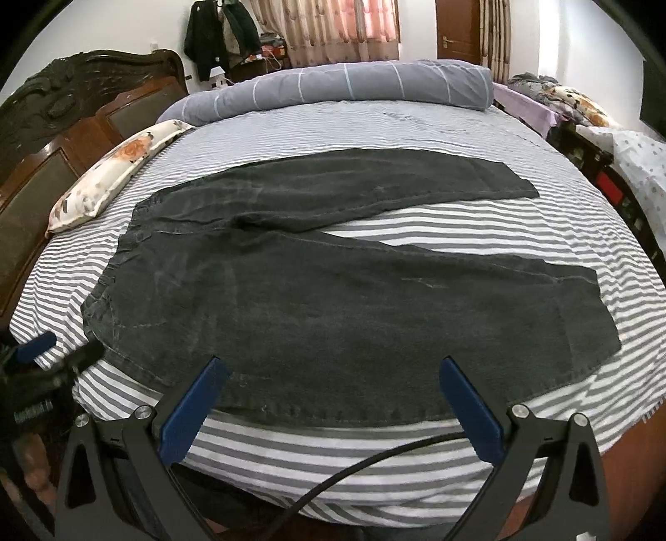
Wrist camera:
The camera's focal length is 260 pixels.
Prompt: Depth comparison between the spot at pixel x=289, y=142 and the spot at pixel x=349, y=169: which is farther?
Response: The spot at pixel x=289, y=142.

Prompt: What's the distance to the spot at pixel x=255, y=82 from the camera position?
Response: Around 785 millimetres.

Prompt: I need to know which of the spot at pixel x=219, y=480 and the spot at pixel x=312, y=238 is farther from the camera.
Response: The spot at pixel x=312, y=238.

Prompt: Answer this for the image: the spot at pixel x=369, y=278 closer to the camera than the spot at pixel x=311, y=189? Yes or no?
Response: Yes.

